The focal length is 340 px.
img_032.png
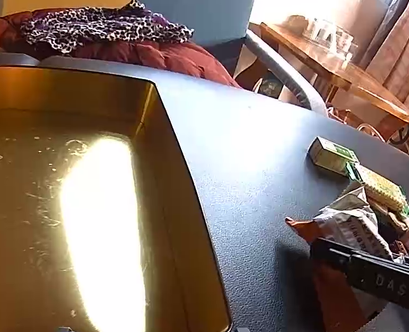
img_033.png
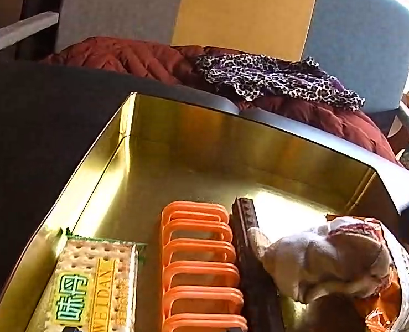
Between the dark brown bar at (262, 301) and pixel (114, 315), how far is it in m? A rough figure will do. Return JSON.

{"value_m": 0.09}

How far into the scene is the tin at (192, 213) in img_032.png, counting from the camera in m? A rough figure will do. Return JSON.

{"value_m": 0.22}

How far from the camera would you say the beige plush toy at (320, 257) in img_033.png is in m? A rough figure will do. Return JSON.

{"value_m": 0.18}

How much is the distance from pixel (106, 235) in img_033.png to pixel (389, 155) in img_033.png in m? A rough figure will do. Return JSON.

{"value_m": 0.64}

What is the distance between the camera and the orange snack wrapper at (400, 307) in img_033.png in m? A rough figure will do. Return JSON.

{"value_m": 0.18}

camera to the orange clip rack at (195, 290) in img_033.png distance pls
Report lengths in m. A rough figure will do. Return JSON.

{"value_m": 0.18}

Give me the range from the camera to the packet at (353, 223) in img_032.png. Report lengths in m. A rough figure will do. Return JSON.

{"value_m": 0.25}

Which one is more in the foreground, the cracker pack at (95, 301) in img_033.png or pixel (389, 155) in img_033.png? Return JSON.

{"value": "cracker pack at (95, 301) in img_033.png"}

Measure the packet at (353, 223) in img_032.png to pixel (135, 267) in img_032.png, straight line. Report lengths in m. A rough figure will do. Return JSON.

{"value_m": 0.17}

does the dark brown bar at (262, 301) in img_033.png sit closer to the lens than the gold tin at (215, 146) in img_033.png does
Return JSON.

{"value": true}

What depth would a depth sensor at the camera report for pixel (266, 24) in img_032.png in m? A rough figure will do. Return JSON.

{"value_m": 1.32}

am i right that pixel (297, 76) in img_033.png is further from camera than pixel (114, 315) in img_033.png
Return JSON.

{"value": true}

